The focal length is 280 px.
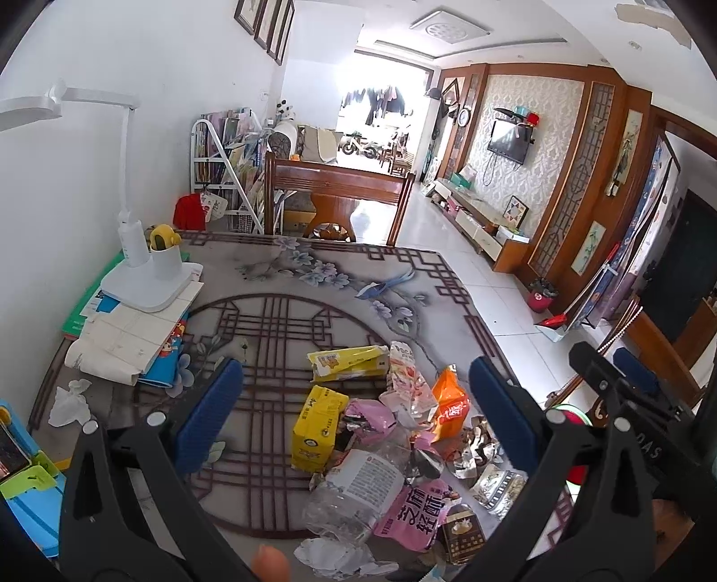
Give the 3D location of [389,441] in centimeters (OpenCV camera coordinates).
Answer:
(3.3, 16.5, 24.9)

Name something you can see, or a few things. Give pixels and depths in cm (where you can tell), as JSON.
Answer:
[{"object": "yellow carton", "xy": [316, 430], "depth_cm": 20.5}, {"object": "patterned table", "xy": [287, 287], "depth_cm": 55.5}, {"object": "crumpled tissue", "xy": [70, 401]}, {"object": "wooden chair", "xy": [336, 197], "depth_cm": 74.2}, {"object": "orange snack bag", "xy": [451, 403], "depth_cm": 32.0}, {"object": "white desk lamp", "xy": [144, 287], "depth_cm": 40.5}]

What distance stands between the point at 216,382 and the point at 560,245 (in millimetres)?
2736

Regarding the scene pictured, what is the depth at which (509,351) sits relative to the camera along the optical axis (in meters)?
1.62

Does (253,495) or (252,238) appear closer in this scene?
(253,495)

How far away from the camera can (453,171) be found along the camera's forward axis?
12.661ft

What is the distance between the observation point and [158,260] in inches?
15.97

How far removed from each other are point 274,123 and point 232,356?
3.04 m

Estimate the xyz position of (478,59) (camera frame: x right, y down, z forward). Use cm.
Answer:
(178.2, -323.4, 275.3)

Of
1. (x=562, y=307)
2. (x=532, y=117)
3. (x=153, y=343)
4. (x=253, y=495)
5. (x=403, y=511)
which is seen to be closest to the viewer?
(x=403, y=511)

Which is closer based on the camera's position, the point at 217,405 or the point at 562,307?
the point at 217,405

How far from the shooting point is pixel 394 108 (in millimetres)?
4519

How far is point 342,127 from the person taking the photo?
15.300 ft

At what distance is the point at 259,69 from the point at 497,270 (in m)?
2.80

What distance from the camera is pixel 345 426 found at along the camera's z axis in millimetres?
243

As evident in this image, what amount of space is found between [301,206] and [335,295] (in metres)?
1.62

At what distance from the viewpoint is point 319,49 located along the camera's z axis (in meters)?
2.50

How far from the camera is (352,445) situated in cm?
25.2
